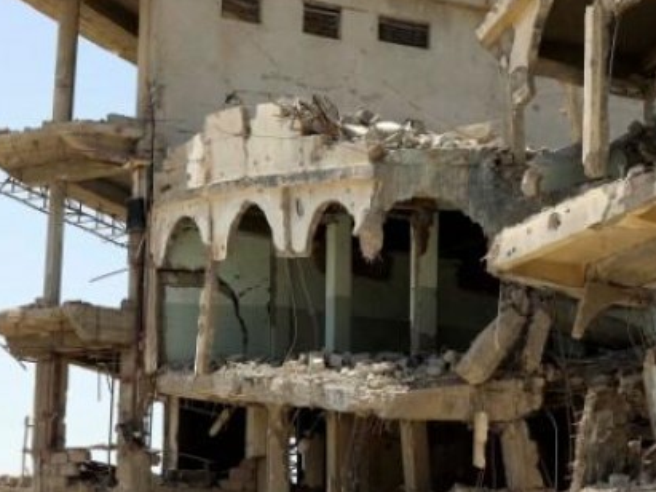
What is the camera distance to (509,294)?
2108cm

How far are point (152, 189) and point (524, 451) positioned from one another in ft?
34.2

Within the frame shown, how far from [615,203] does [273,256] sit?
43.4ft

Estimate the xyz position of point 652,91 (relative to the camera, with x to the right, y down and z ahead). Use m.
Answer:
(4.27, -2.03, 21.32)

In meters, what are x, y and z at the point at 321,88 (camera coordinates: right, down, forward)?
(-0.13, -3.16, 32.26)

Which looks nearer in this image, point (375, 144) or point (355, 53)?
point (375, 144)

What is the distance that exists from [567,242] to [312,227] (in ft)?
27.0

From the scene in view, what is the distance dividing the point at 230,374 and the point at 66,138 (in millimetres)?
7061

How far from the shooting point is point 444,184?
23243 mm

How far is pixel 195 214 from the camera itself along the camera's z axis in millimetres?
27165

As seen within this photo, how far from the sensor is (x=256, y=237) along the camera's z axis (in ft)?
94.7

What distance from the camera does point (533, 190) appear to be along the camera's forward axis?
18.8m

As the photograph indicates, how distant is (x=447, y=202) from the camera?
23.4 meters

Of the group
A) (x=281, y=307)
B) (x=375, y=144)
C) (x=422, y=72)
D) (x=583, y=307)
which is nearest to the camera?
(x=583, y=307)

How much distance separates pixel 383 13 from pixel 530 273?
52.7 feet

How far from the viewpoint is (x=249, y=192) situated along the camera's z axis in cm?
2585

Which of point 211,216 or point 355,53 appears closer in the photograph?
point 211,216

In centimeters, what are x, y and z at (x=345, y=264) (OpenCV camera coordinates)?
(29, 30, 2613)

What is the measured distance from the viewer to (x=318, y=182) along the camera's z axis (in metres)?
24.5

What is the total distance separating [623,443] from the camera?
1861 cm

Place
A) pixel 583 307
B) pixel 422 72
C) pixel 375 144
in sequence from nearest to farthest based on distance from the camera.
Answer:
pixel 583 307 < pixel 375 144 < pixel 422 72

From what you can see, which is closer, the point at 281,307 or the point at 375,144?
the point at 375,144

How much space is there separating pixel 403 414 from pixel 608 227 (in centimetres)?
647
